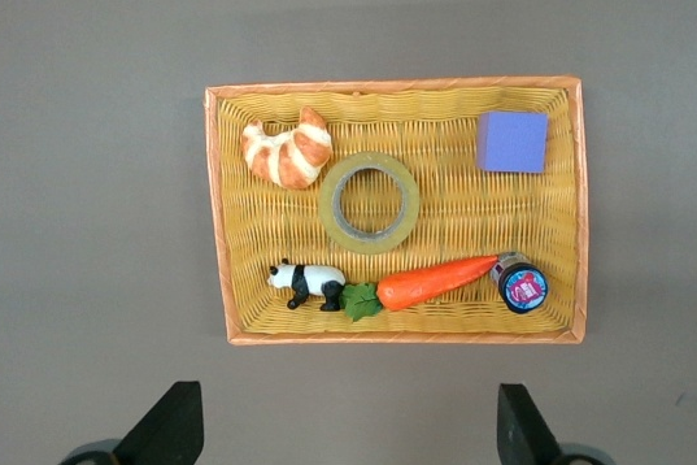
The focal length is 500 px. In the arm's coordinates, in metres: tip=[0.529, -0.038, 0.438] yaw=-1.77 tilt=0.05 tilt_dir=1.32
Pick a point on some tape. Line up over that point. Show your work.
Tape: at (365, 243)
Spot straight below the gripper: (389, 249)
Offset right in the picture ≈ -0.027 m
Offset up in the picture ≈ 0.008 m
Picture right, in the arm's axes = (cos(yaw), sin(yaw)) = (cos(-1.77), sin(-1.77)) = (-0.198, -0.980)
Picture up, in the arm's axes = (-sin(yaw), cos(yaw)) = (0.980, -0.198)
Move = offset right * picture right + offset up * picture up = -0.027 * (-0.198, -0.980) + 0.008 * (0.980, -0.198) = (0.013, 0.025) m
Target = tip + move = (0.529, -0.038) + (0.013, 0.025) = (0.542, -0.013) m
Length of the move = sqrt(0.013^2 + 0.025^2) = 0.028 m
Lined up already (within 0.02 m)? 0.028 >= 0.02, so no
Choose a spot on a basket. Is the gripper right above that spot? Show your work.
Basket: at (476, 212)
Spot straight below the gripper: (389, 249)
Offset right in the picture ≈ 0.101 m
Offset up in the picture ≈ 0.038 m
Picture right, in the arm's axes = (cos(yaw), sin(yaw)) = (cos(-1.77), sin(-1.77)) = (-0.198, -0.980)
Picture up, in the arm's axes = (-sin(yaw), cos(yaw)) = (0.980, -0.198)
Move = offset right * picture right + offset up * picture up = 0.101 * (-0.198, -0.980) + 0.038 * (0.980, -0.198) = (0.017, -0.107) m
Target = tip + move = (0.529, -0.038) + (0.017, -0.107) = (0.546, -0.145) m
Length of the move = sqrt(0.017^2 + (-0.107)^2) = 0.108 m
Lined up (within 0.02 m)? 0.108 >= 0.02, so no
